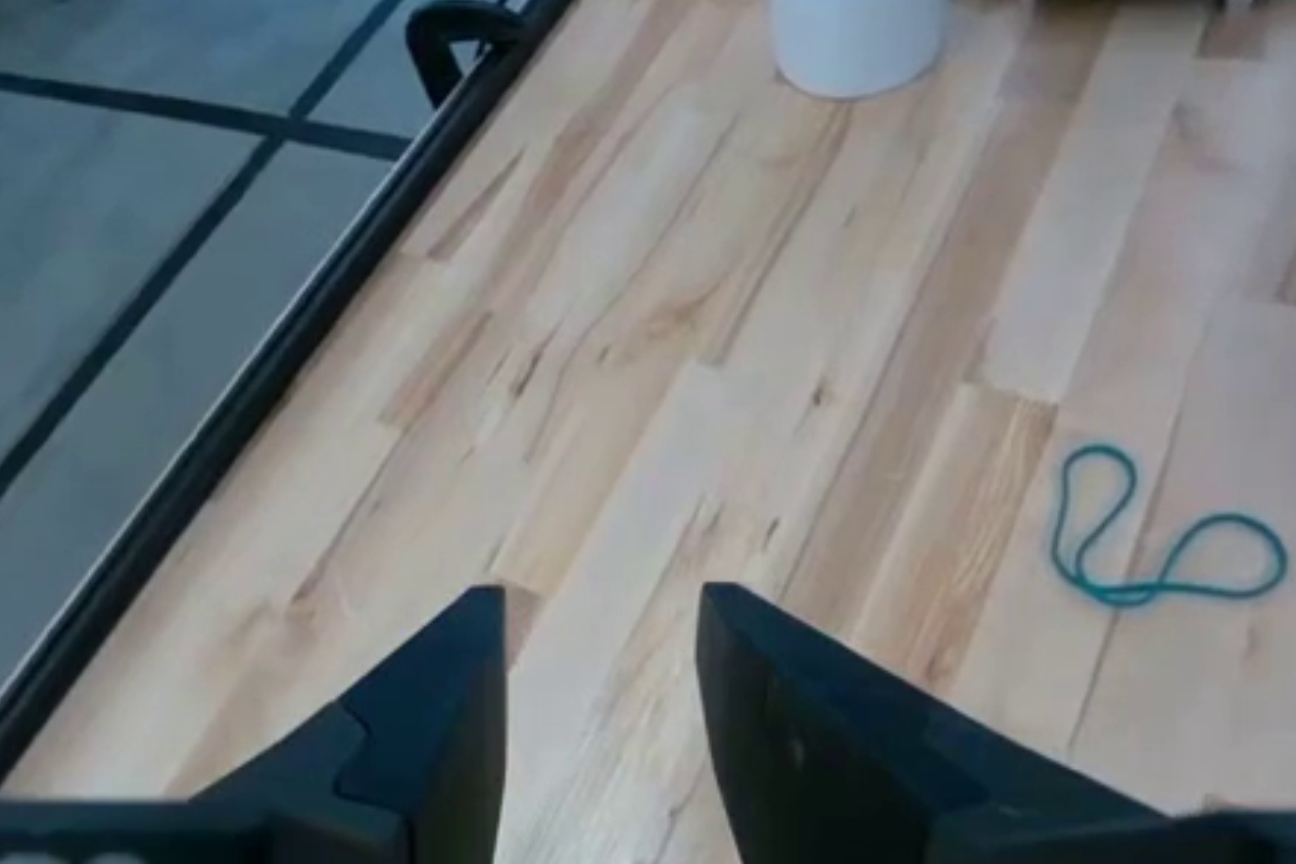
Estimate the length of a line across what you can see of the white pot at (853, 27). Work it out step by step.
True span ≈ 9.7 cm
Edges: (771, 11), (944, 11)
Apparent span = 944 − 771 = 173 px
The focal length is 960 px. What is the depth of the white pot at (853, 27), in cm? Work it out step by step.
Depth = focal length × true span / apparent span = 960 × 9.7 / 173 = 53.8 cm
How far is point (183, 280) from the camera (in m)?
2.165
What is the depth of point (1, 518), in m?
1.936
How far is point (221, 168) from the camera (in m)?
2.360
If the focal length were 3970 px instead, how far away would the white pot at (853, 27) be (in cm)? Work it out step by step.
Depth = focal length × true span / apparent span = 3970 × 9.7 / 173 = 222.6 cm
